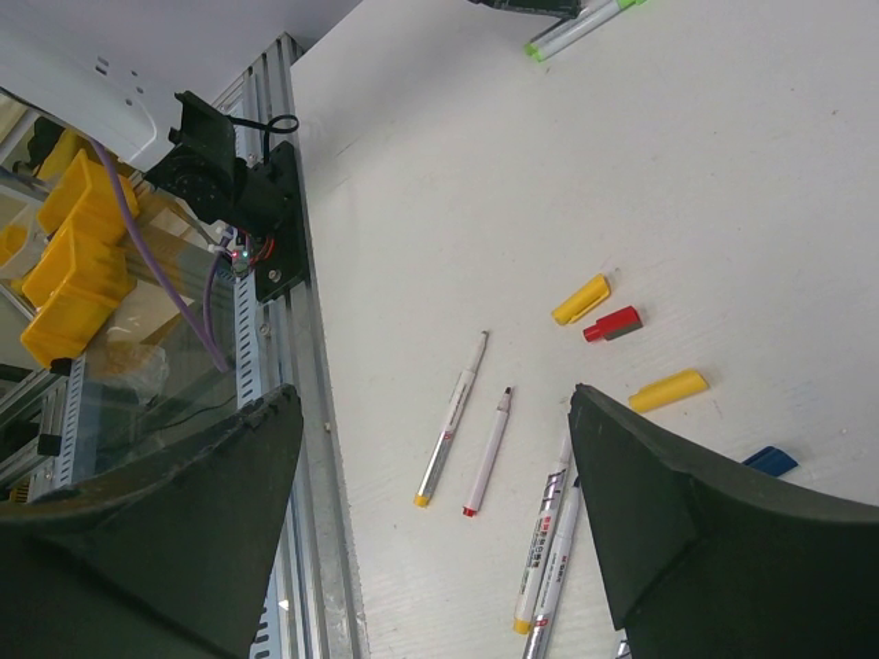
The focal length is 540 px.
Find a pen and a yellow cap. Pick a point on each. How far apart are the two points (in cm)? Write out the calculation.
Pen: at (462, 390), depth ≈ 37.7 cm
Yellow cap: at (594, 294), depth ≈ 34.2 cm
Difference across the image ≈ 10.5 cm
Depth difference = 37.7 - 34.2 = 3.5 cm
Straight-line distance = √(difference across the image² + depth difference²) = √(10.5² + 3.5²) = 11.1 cm
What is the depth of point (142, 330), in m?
0.708
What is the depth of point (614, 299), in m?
0.340
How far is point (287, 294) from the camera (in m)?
0.541
